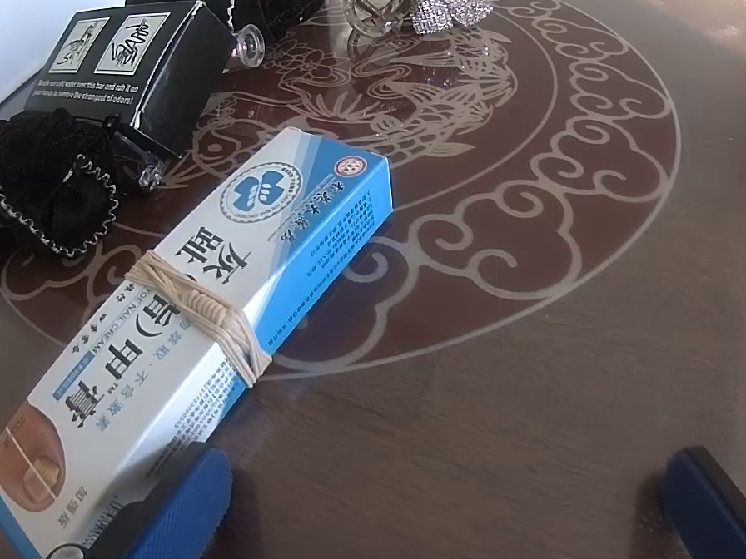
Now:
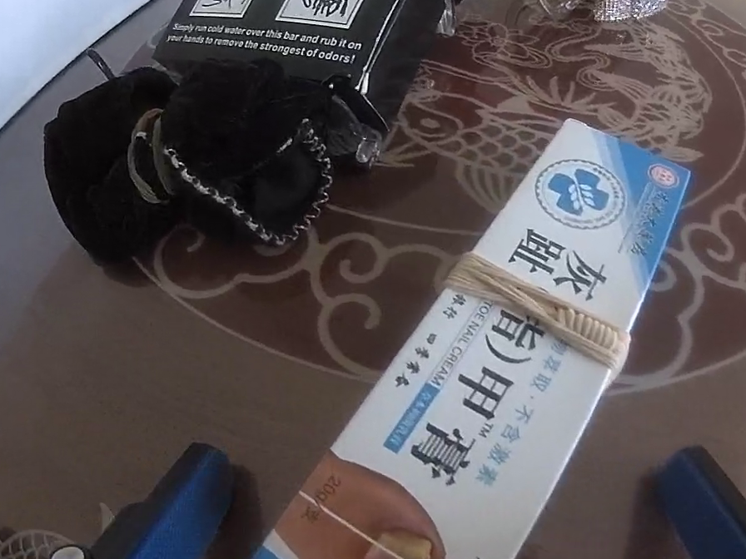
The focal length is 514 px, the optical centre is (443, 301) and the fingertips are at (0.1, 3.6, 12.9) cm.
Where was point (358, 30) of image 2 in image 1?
[139, 75]
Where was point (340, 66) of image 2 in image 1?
[120, 108]
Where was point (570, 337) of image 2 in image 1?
[189, 314]
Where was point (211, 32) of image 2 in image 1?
[57, 86]
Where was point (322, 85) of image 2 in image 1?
[101, 125]
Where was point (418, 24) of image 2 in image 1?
[197, 63]
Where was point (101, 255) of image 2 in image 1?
out of view
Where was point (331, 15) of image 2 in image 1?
[126, 64]
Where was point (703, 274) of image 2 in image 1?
[422, 264]
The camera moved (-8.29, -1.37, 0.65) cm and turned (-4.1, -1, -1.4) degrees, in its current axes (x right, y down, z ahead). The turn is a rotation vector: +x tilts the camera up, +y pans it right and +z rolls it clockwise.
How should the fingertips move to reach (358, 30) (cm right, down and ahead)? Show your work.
Match in image 1: (139, 75)
Lens distortion: too large to triangulate
Depth ≈ 14.3 cm
Right of the camera ≈ -2.7 cm
Down from the camera ≈ -8.5 cm
Offset = (right, down, depth) - fingertips = (-2.7, -8.5, 14.3) - (0.1, 3.6, 12.9) = (-2.8, -12.1, 1.4) cm
Would the fingertips close on that exact spot? no
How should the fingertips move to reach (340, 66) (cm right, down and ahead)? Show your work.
Match in image 1: (120, 108)
Lens distortion: too large to triangulate
Depth ≈ 14.4 cm
Right of the camera ≈ -3.2 cm
Down from the camera ≈ -7.2 cm
Offset = (right, down, depth) - fingertips = (-3.2, -7.2, 14.4) - (0.1, 3.6, 12.9) = (-3.3, -10.8, 1.5) cm
Would the fingertips close on that exact spot? no
